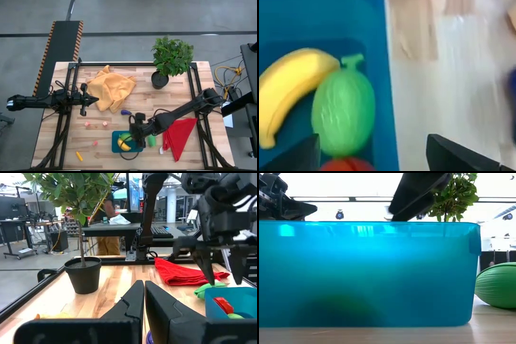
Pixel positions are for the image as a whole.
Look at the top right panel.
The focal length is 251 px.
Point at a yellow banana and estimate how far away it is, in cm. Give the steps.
Location: (285, 91)
Opposite edges: (262, 73), (296, 101)
Size in the image = √((296 - 262)² + (101 - 73)²) = 44 px
Physical size ≈ 3.4 cm
Depth = focal length · physical size / size in the image = 251 · 3.4 / 44 = 19.4 cm
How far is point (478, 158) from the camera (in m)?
0.081
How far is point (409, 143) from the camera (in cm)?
21.6
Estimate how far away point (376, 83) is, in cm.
18.9
